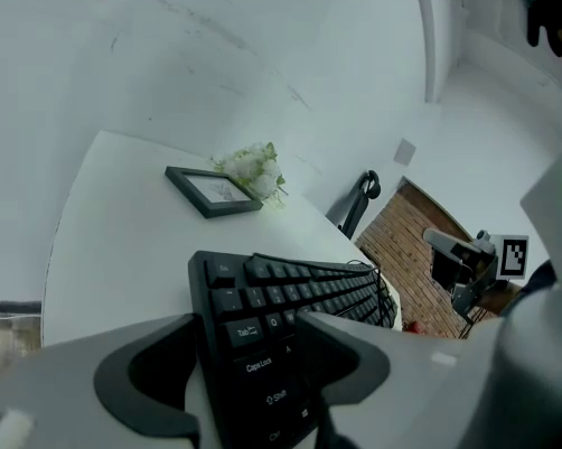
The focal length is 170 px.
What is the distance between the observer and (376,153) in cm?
114.4

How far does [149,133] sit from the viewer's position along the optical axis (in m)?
0.270

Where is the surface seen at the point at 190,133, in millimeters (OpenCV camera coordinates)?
(-203, -219, 335)

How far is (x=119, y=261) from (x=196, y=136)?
0.363 metres

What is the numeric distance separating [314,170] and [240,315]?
0.772 meters

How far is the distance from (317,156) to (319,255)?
0.521 meters

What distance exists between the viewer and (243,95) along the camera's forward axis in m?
0.357

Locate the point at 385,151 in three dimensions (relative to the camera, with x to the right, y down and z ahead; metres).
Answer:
(0.847, -0.577, 1.241)

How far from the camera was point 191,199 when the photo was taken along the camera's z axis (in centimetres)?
20.4

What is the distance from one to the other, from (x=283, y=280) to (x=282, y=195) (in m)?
0.479

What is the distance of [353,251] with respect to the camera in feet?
1.959

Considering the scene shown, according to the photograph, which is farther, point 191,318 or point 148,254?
point 148,254

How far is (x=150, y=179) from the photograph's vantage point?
0.189m

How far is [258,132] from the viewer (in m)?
0.459

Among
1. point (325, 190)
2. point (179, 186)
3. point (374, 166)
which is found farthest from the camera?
point (374, 166)

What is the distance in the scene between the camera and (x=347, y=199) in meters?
1.361

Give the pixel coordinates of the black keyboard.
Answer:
[284, 286]

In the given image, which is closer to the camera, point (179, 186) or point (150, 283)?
point (150, 283)
